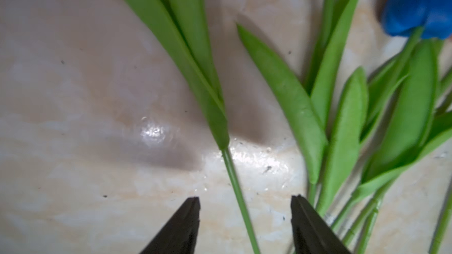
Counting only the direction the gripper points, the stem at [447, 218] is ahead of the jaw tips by fifty-four millimetres.
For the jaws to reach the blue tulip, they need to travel ninety millimetres right, ninety-five millimetres up and thirty-four millimetres forward.
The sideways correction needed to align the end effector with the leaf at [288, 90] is twenty-five millimetres right.
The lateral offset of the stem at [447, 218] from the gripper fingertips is two hundred twenty-four millimetres right.
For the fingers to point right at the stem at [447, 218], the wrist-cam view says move down.
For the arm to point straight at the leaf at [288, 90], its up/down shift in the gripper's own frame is fifty-two millimetres up.
